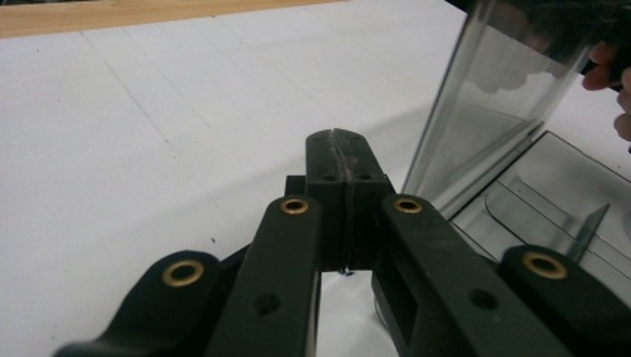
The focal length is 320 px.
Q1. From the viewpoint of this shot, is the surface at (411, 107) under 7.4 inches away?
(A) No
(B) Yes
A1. (A) No

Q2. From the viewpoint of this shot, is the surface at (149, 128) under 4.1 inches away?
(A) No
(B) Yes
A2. (A) No

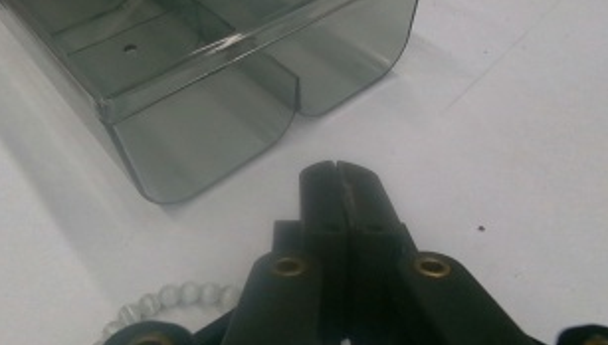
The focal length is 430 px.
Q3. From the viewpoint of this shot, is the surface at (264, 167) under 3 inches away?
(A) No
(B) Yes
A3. (A) No

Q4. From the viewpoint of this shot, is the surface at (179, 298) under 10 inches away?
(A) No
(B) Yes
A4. (B) Yes

